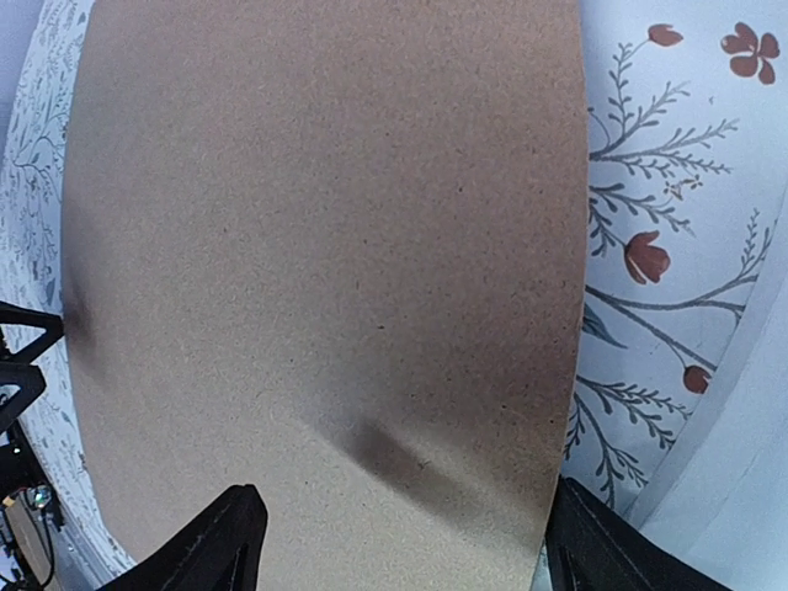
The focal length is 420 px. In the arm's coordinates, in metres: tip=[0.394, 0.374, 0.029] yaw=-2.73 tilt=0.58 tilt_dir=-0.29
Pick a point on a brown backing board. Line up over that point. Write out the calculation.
Brown backing board: pixel (324, 202)
Spot straight below the gripper: (424, 483)
Gap right in the picture ~ -0.028 m
Gap up in the picture ~ 0.076 m
Picture right, in the arm's axes = (cos(yaw), sin(yaw)) = (cos(-2.73), sin(-2.73)) = (-0.916, -0.400)
Picture up, in the arm's axes = (-sin(yaw), cos(yaw)) = (0.400, -0.916)
Move = gap right * picture right + gap up * picture up = -0.028 * (-0.916, -0.400) + 0.076 * (0.400, -0.916) = (0.056, -0.058) m
Target = tip + move = (0.394, 0.374) + (0.056, -0.058) = (0.450, 0.316) m
Length of the move = sqrt(0.056**2 + (-0.058)**2) = 0.081 m
Lined up before the move (within 0.02 m)? 0.081 >= 0.02, so no
